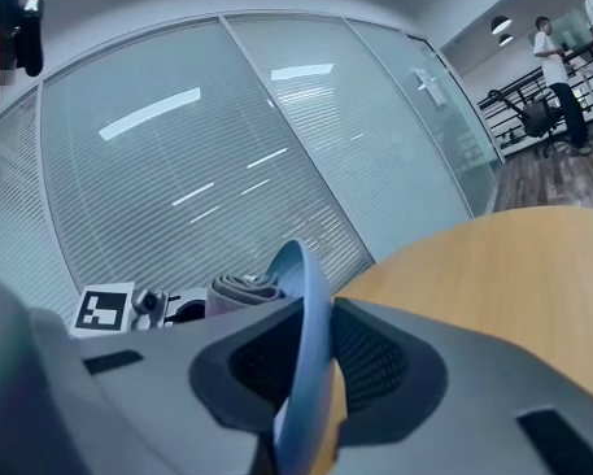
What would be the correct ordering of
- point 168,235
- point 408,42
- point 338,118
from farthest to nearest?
point 408,42, point 338,118, point 168,235

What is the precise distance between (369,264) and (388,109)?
1062mm

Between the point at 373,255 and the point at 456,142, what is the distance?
61.67 inches

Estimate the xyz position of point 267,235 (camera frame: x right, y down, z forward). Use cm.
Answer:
(-11.3, -0.7, 78.6)

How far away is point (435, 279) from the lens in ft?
1.510

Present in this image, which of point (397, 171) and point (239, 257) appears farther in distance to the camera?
point (397, 171)

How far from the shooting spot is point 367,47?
111.0cm

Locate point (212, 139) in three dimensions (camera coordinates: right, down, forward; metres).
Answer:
(-0.364, -0.394, 0.739)

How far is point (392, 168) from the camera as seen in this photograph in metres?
1.019

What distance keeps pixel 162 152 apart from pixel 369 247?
98.3 centimetres

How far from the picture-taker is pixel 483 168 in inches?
59.46

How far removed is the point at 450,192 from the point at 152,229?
1.819 m

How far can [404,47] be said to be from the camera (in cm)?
132.4

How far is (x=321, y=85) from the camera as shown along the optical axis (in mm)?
919

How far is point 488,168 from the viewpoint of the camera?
1.569m

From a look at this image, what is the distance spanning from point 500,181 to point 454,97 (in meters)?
1.284

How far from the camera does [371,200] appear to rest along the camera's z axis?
94.3 centimetres

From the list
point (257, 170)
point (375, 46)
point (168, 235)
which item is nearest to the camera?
point (168, 235)

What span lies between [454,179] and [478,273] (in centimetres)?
135.7

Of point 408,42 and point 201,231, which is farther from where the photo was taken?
point 408,42

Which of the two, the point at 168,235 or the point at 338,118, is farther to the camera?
the point at 338,118

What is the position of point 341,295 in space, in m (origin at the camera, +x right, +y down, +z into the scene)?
(0.176, 0.235, 0.770)

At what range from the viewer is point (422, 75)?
1.317 m
